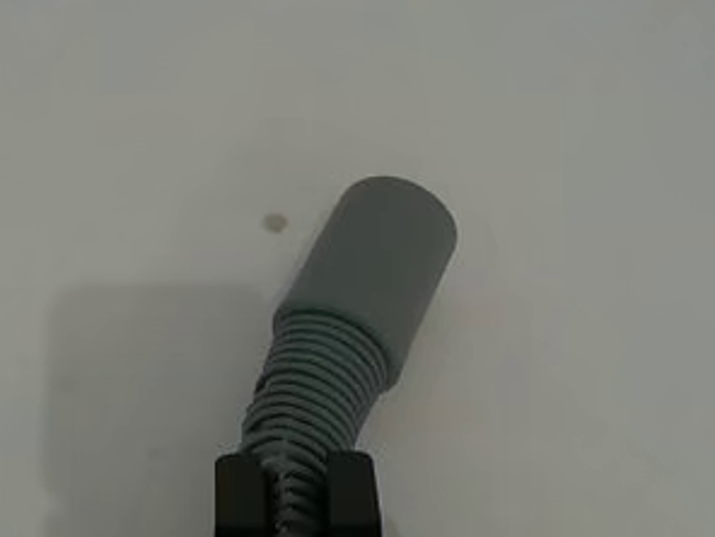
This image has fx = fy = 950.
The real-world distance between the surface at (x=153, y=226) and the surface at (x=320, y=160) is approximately 42 millimetres.
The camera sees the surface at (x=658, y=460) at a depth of 187 millimetres.
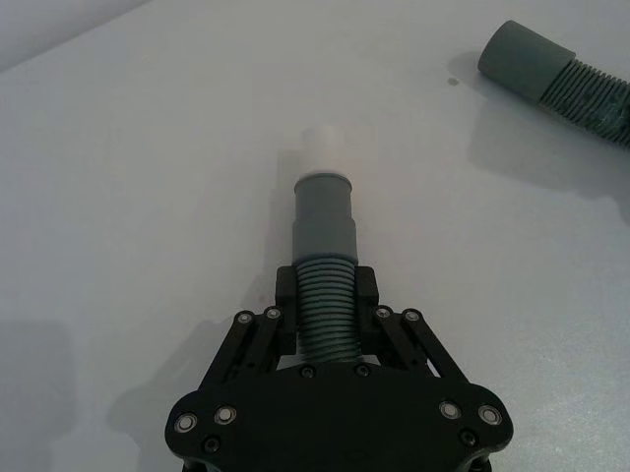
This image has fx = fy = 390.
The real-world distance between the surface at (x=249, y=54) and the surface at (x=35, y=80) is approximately 88 millimetres.
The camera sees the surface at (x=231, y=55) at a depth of 176 millimetres.
